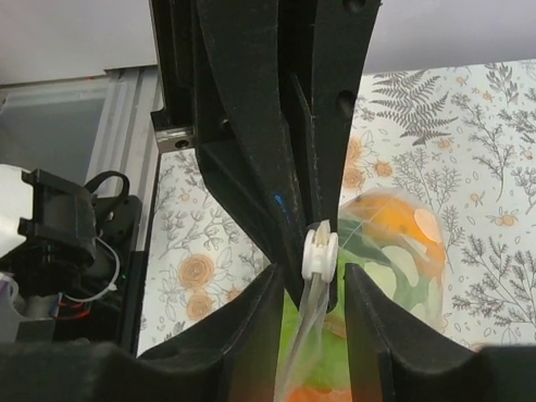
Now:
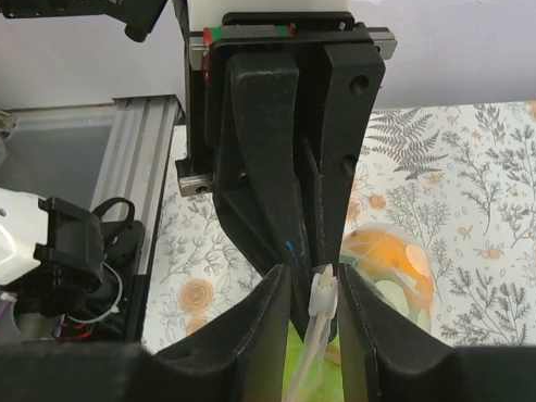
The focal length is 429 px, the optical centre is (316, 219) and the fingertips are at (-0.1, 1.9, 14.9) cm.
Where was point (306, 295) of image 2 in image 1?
[299, 256]
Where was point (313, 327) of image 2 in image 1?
[308, 293]
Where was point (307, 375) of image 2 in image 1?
[304, 349]
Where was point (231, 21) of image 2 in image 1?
out of view
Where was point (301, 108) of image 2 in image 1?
[288, 37]
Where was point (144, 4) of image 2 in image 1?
out of view
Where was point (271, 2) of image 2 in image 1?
out of view
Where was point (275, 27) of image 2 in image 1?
out of view
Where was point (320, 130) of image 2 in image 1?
[310, 59]
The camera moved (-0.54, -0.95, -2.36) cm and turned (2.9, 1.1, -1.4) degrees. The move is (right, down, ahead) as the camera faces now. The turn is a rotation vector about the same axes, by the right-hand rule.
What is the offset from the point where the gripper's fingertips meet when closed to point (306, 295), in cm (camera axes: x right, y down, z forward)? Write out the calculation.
In image 1: (299, 256)
Lens distortion: small
Corrected for the turn = (299, 256) rotated by (-2.9, -1.1, 1.4) degrees = (289, 278)
Shift in x = 289 - 306 = -17 px
Pixels from centre = 289 - 316 = -27 px
Depth = (focal length × move right - pixels from centre × move ahead) / shift = (429 × (-0.54) - (-27) × (-2.36)) / (-17) = (-231.66 - 63.72) / (-17) = -295.38 / (-17) = 17.4 cm
Right of the camera = (x - centre x) × depth / focal length = (306 - 316) × 17.4 / 429 = -0.4 cm
Down from the camera = (y - centre y) × depth / focal length = (295 - 219) × 17.4 / 429 = 3.1 cm
From the fingertips = (right, down, depth) - fingertips = (-0.4, 3.1, 17.4) - (-0.1, 1.9, 14.9) = (-0.3, 1.2, 2.5) cm
Is that point where the fingertips would close? no
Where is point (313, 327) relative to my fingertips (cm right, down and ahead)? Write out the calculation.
In image 1: (308, 293)
Lens distortion: small
Corrected for the turn = (308, 293) rotated by (-2.9, -1.1, 1.4) degrees = (298, 315)
Shift in x = 298 - 313 = -15 px
Pixels from centre = 298 - 316 = -18 px
Depth = (focal length × move right - pixels from centre × move ahead) / shift = (429 × (-0.54) - (-18) × (-2.36)) / (-15) = (-231.66 - 42.48) / (-15) = -274.14 / (-15) = 18.3 cm
Right of the camera = (x - centre x) × depth / focal length = (313 - 316) × 18.3 / 429 = -0.1 cm
Down from the camera = (y - centre y) × depth / focal length = (327 - 219) × 18.3 / 429 = 4.6 cm
From the fingertips = (right, down, depth) - fingertips = (-0.1, 4.6, 18.3) - (-0.1, 1.9, 14.9) = (0.0, 2.7, 3.4) cm
Is that point where the fingertips would close? no
